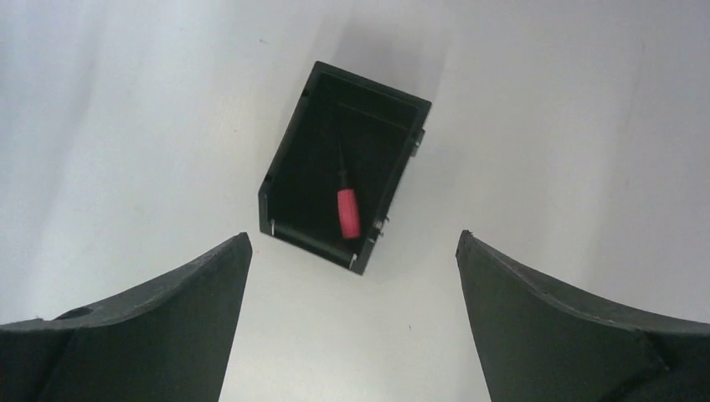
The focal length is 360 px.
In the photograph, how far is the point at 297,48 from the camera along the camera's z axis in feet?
1.394

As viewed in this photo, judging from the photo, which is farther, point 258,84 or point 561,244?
point 258,84

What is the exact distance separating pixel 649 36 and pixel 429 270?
1.163ft

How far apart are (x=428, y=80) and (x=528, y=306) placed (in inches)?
14.33

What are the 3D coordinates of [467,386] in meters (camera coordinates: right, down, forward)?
(0.118, 0.199, 0.385)

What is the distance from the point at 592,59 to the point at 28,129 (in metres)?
0.678

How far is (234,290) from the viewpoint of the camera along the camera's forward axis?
0.130m

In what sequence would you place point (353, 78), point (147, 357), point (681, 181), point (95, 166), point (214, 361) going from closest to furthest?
point (147, 357)
point (214, 361)
point (353, 78)
point (681, 181)
point (95, 166)

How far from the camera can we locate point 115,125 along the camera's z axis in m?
0.437

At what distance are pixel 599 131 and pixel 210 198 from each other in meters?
0.445

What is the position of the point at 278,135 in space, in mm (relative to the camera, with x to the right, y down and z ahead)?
(-93, -77, 420)

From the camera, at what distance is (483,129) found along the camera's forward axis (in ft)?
1.320

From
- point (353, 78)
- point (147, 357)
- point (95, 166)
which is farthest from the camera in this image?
point (95, 166)

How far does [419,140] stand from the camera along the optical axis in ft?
1.126

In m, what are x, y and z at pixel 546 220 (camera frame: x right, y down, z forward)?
(0.205, 0.021, 0.391)

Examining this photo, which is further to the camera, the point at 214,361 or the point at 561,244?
the point at 561,244

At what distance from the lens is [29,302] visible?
1.409 ft

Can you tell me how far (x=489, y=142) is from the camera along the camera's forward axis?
0.401 m

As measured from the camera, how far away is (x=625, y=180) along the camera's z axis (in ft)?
1.271

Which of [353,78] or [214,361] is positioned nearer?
[214,361]

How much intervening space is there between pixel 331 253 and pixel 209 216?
161 mm

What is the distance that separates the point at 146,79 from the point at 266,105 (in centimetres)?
15.7

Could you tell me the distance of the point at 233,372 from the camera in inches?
15.89
